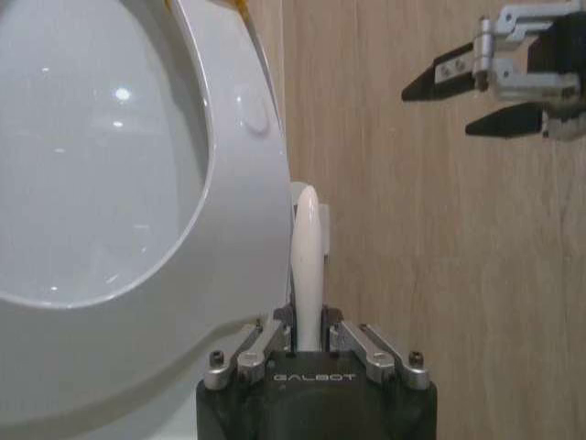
the spot at pixel <222, 66> camera distance - 0.298 m
the toilet brush seen at <309, 266> camera distance - 0.183 m
the spot at pixel <181, 19> camera distance - 0.295 m
the spot at pixel <249, 34> camera distance - 0.346 m
the spot at pixel <380, 209> camera distance - 0.590 m
the spot at pixel <464, 25> camera distance - 0.472 m
the spot at pixel <256, 234> ↔ the toilet brush seen at <309, 266> distance - 0.099 m
